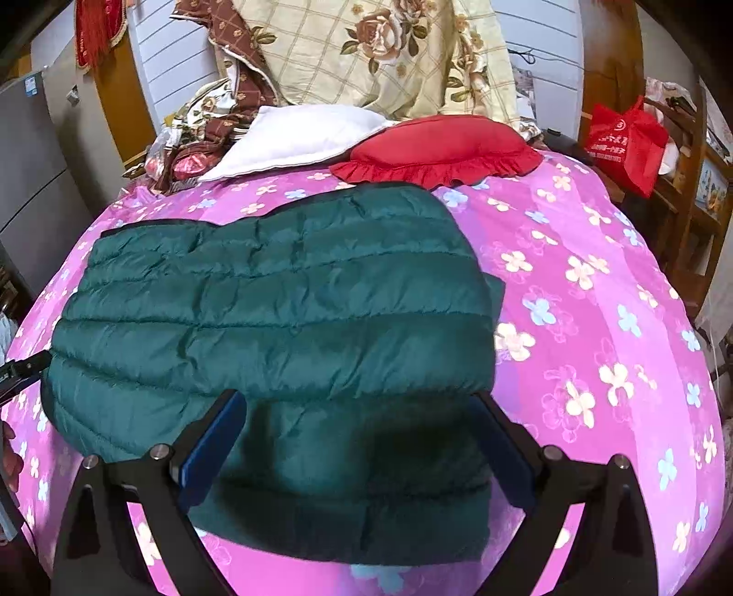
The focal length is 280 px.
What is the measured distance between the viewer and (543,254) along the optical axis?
269mm

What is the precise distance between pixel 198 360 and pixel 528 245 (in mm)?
345

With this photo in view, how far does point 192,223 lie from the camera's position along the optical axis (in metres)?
0.241

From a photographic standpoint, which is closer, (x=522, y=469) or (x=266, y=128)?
(x=522, y=469)

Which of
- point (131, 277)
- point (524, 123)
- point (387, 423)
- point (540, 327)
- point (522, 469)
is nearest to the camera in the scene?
point (522, 469)

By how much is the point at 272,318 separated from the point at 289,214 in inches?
4.51

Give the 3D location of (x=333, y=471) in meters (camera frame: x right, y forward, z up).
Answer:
(-0.008, 0.103, -0.065)

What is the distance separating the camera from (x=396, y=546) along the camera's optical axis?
0.081 meters

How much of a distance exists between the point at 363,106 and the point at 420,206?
27.28 inches

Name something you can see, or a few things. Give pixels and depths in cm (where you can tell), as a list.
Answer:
- rose-patterned quilt (390,49)
- red bag (627,141)
- red frilled cushion (436,146): 39.3 cm
- bed (596,274)

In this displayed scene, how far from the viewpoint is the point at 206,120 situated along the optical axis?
646mm

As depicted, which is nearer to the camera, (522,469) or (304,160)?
(522,469)

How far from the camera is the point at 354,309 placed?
5.89 inches

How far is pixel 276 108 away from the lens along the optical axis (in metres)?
0.638

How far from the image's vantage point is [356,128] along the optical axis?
478 mm

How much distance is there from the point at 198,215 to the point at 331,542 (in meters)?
0.550

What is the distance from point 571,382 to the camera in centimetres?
17.2

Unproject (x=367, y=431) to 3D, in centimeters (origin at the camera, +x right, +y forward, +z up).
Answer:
(0.6, 11.1, -5.0)
